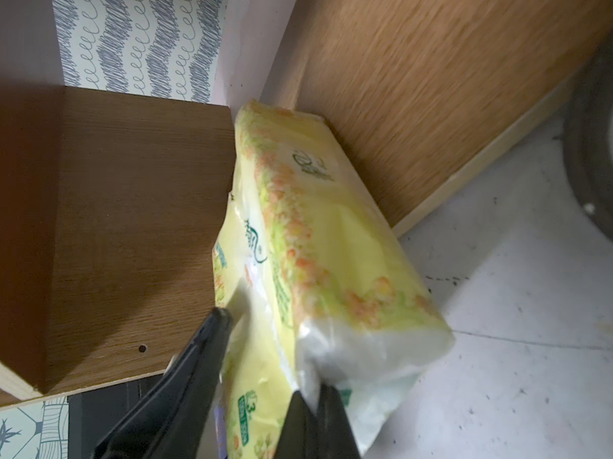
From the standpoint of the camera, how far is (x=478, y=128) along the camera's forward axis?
0.339ft

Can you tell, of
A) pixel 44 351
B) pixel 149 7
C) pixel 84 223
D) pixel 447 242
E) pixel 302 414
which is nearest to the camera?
pixel 302 414

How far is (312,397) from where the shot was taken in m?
0.087

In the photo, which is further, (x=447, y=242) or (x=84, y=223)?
(x=84, y=223)

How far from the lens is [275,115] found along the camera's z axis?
0.514ft

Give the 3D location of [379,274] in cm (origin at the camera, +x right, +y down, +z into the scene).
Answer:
(2.2, 1.2, 10.0)

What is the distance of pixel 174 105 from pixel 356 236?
329mm

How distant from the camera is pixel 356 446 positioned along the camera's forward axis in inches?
2.97

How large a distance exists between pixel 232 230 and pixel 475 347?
0.119m

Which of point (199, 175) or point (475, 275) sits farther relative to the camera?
point (199, 175)

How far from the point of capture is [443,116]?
114 mm

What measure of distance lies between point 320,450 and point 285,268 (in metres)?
0.043

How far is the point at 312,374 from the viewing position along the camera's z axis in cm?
8.7

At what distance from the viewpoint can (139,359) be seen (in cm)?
25.0

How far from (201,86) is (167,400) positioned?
0.465 meters

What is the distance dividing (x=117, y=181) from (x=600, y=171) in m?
0.325

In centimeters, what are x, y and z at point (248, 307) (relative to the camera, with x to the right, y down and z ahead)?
(-2.5, 3.1, 14.8)

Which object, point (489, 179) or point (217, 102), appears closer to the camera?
point (489, 179)

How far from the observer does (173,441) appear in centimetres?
11.5

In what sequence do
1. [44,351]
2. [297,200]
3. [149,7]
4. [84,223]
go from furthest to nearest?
[149,7]
[84,223]
[44,351]
[297,200]

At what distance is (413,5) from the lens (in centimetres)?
12.2

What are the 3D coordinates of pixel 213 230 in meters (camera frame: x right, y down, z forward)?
(-0.086, 0.000, 0.317)

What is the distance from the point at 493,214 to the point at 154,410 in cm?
15.1
